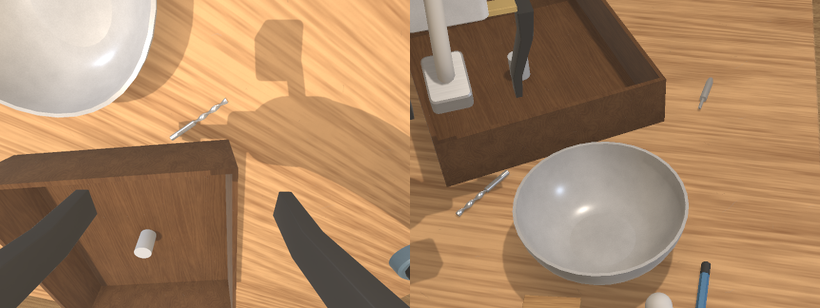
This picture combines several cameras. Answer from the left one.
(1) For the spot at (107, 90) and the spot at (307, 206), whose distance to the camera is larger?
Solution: It's the spot at (307, 206).
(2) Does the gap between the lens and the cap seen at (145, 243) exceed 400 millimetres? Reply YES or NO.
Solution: NO
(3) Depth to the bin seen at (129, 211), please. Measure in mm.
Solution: I'd estimate 259 millimetres.
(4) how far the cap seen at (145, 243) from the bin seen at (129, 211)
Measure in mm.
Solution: Estimated: 52 millimetres.
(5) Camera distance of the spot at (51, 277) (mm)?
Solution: That's 248 millimetres.
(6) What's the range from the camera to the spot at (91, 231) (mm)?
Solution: That's 277 millimetres.
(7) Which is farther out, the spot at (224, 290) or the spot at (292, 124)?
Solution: The spot at (224, 290) lies farther out.
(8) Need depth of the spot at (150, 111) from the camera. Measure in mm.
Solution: Roughly 193 millimetres.
